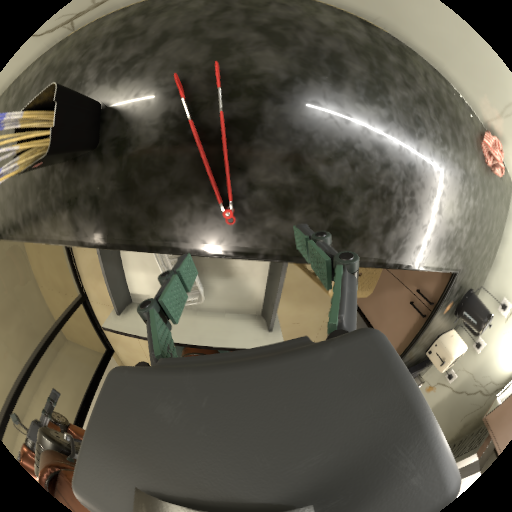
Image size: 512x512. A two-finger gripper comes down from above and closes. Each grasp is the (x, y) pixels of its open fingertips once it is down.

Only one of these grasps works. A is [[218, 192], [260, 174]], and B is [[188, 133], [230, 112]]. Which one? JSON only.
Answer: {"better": "B", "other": "finger_hits_object"}

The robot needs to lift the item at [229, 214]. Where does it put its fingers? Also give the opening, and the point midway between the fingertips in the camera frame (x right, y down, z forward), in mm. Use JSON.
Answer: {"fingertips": [[191, 144], [233, 133]], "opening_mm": 69, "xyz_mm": [-68, -182, 250]}

